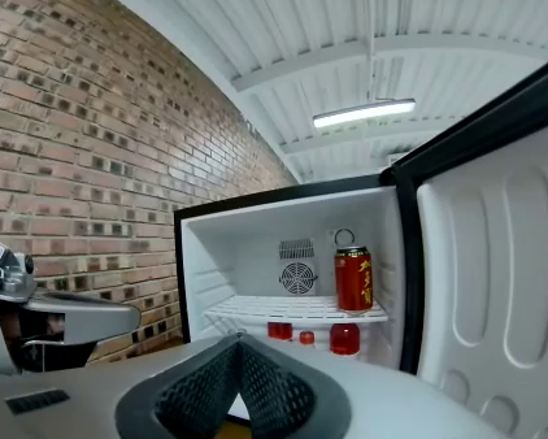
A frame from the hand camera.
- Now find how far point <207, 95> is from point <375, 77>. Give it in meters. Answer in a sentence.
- Taking depth into account, point <375, 77> and point <207, 95> are 1.77 m apart.
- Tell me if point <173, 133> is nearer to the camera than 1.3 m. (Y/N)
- Y
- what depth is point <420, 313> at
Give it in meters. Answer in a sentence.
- Along the camera's viewing axis, point <420, 313> is 0.19 m out.
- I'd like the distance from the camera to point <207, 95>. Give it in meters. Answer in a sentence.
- Point <207, 95> lies at roughly 1.22 m from the camera.
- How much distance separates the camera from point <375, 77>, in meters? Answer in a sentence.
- The image puts point <375, 77> at a depth of 1.79 m.
